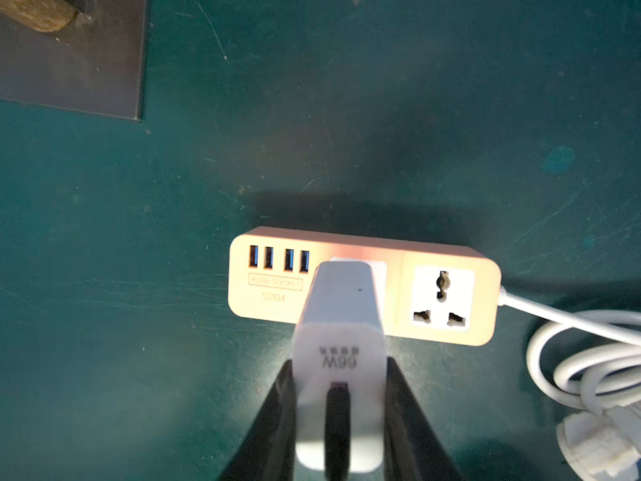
measured depth of the point at (621, 465):
140 millimeters
straight-line distance the point at (476, 402) to the point at (624, 369):
93 millimeters
the point at (270, 323) depth from viewpoint:
204 millimeters
the point at (624, 369) camera distance:
169 millimeters
Euclidean distance the point at (270, 323) to the point at (204, 262):
64 millimeters
measured depth of the point at (329, 158):
182 millimeters
the point at (269, 199)–the point at (621, 465) distance:
243 millimeters
